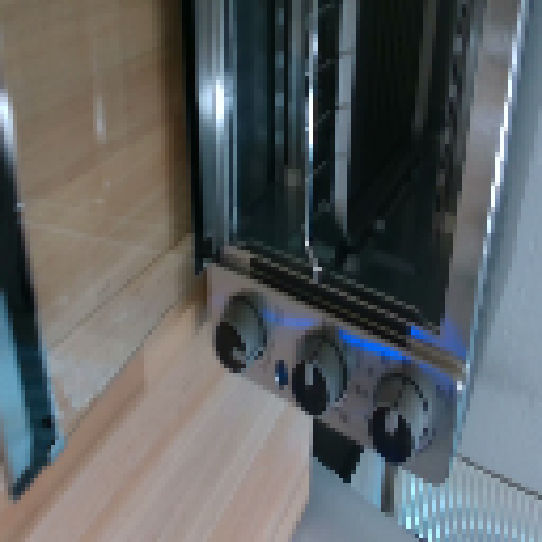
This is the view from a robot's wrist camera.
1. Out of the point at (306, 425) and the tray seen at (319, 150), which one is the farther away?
the point at (306, 425)
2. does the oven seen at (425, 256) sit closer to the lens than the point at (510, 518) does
yes
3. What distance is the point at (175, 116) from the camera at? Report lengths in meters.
0.368 meters
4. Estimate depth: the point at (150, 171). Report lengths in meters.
0.356 meters
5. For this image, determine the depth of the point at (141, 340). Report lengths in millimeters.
377 millimeters
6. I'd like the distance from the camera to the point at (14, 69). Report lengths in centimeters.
26.1 centimeters
